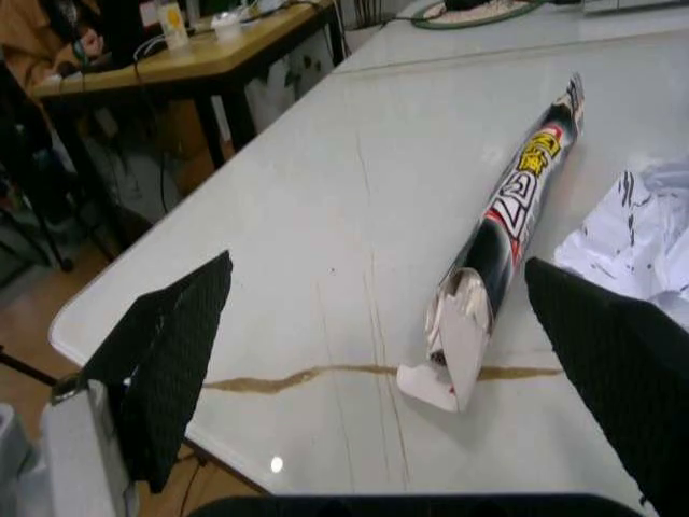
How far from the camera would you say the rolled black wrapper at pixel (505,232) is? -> 0.149 m
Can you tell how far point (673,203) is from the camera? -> 0.154 m
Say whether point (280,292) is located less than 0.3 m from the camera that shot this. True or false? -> true
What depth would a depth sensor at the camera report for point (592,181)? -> 0.209 m
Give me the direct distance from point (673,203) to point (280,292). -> 0.191 m
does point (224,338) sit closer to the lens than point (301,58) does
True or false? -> true
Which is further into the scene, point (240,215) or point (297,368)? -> point (240,215)
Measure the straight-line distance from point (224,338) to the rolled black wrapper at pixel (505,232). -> 0.142 m
